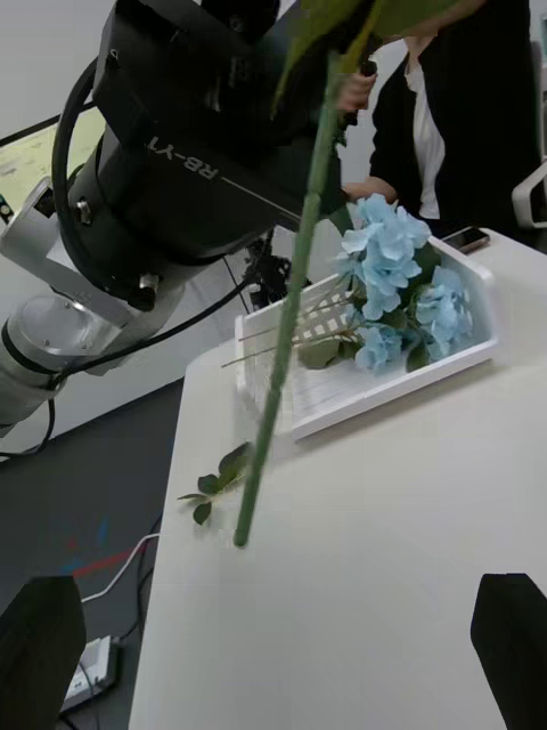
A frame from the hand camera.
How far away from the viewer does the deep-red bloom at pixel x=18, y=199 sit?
I can't answer that: there isn't a deep-red bloom in the photo.

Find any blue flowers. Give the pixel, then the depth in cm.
x=393, y=280, 63.1 centimetres

